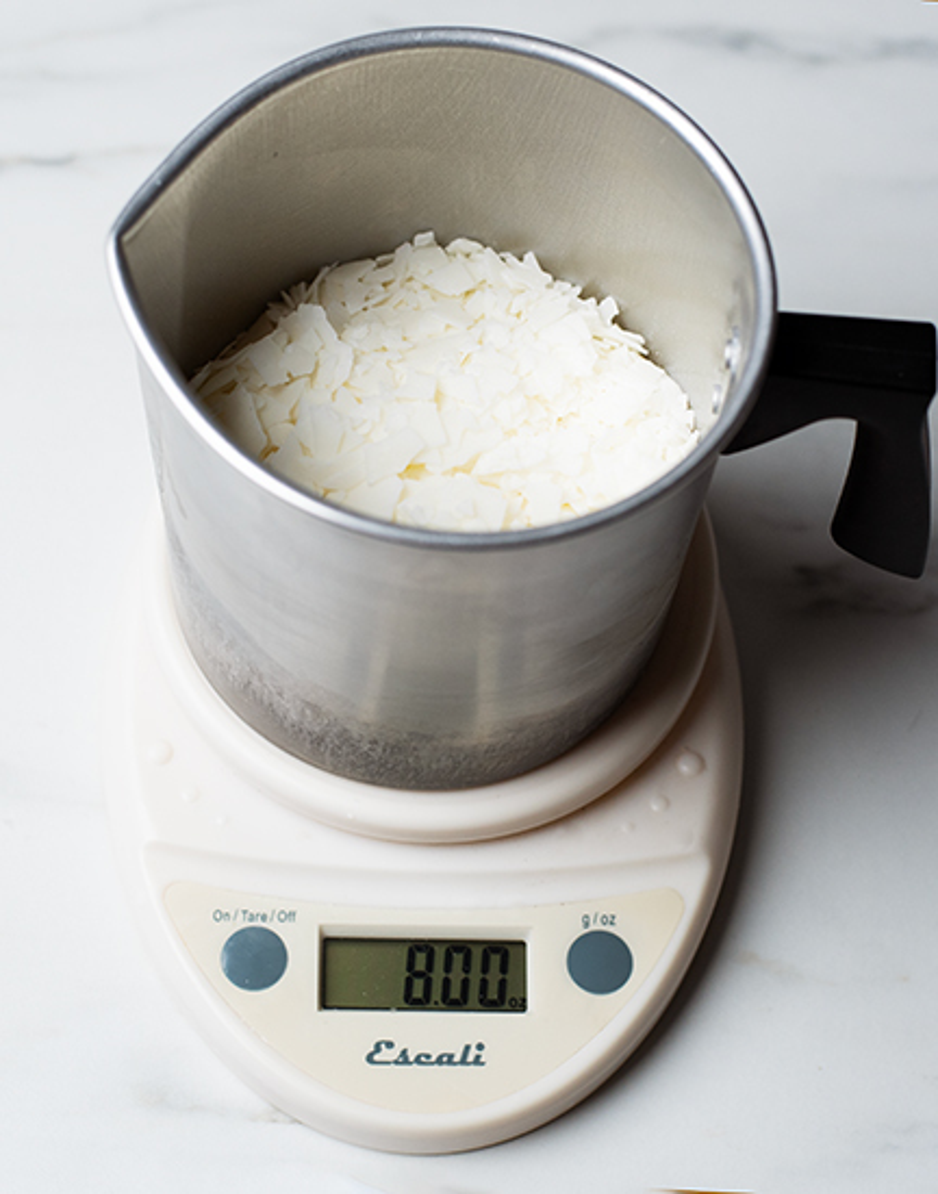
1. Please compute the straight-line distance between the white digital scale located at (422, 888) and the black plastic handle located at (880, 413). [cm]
15.6 centimeters
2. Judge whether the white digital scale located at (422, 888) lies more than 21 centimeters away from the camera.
Yes
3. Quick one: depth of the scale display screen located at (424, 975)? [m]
0.472 meters
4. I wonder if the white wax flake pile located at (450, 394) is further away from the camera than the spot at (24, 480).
No
